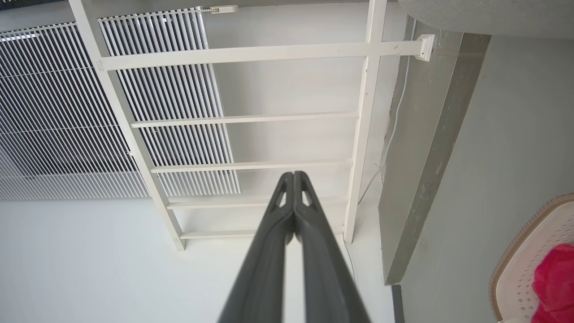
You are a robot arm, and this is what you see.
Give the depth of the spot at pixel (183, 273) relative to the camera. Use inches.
43.4 in from the camera.
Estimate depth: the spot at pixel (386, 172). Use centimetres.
I'd say 100.8 cm.
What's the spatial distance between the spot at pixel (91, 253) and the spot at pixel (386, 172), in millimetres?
About 1580 mm, straight-line.
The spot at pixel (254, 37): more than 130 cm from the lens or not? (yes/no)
no
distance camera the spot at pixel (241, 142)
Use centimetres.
About 109.9 cm.
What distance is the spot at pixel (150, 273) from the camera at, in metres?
Close to 1.106 m.
